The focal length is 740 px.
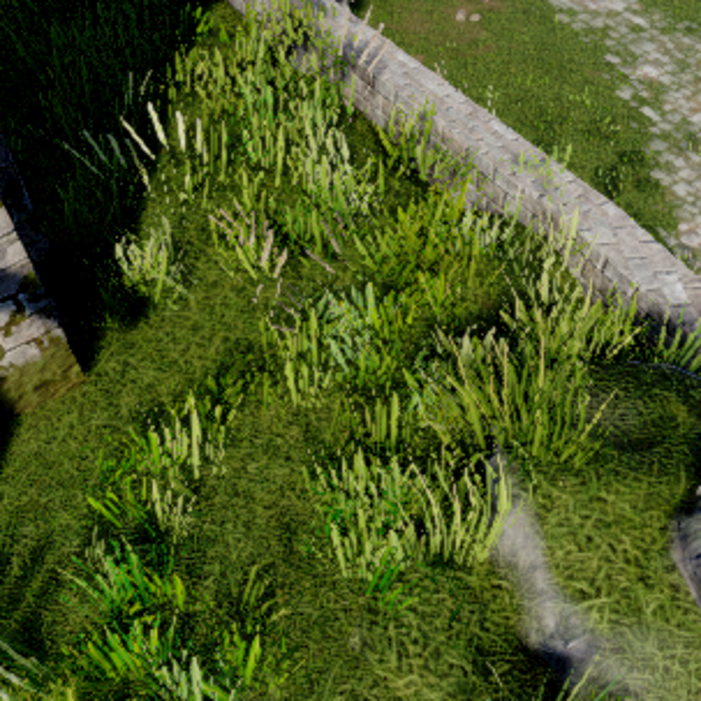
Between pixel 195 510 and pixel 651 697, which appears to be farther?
pixel 195 510

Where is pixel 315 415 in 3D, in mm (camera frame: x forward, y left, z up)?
(5026, 233, -463)

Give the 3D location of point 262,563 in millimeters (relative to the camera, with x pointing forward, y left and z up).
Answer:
(3942, 478, -1174)

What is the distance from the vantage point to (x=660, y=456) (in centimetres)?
415

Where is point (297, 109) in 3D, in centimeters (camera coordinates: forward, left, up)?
(750, 51, 229)

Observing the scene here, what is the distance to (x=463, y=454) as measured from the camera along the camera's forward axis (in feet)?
14.2

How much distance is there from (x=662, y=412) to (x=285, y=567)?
250 cm

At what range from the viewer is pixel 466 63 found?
1759 centimetres

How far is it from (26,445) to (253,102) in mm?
4163

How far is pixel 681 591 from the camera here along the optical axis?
3633 mm

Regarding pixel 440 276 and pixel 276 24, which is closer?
pixel 440 276

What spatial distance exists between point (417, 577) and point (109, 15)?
6624 millimetres

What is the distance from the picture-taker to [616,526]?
12.8 ft

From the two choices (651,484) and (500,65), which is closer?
(651,484)

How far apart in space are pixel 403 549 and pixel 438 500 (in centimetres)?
38

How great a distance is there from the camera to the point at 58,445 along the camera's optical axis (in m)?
4.80

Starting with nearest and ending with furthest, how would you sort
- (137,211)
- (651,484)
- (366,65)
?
(651,484) → (137,211) → (366,65)

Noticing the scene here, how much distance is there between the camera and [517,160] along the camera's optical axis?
7.01 meters

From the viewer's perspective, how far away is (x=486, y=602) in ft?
13.3

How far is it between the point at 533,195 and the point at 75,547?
15.6 ft

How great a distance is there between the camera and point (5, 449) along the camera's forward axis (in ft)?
15.6

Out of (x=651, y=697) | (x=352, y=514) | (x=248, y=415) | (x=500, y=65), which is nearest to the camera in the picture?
(x=651, y=697)

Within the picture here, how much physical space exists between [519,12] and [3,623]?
19.0 m
